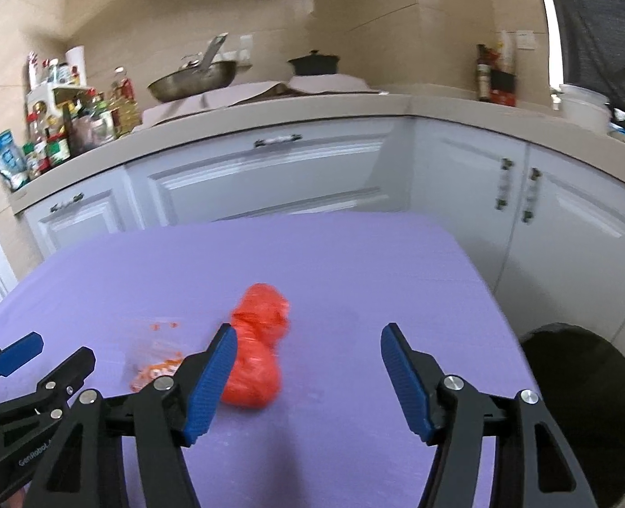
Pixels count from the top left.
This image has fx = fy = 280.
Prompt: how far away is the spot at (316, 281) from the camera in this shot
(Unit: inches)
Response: 10.5 inches

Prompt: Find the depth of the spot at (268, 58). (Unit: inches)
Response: 37.9 inches

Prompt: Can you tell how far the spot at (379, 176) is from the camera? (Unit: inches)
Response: 31.1 inches

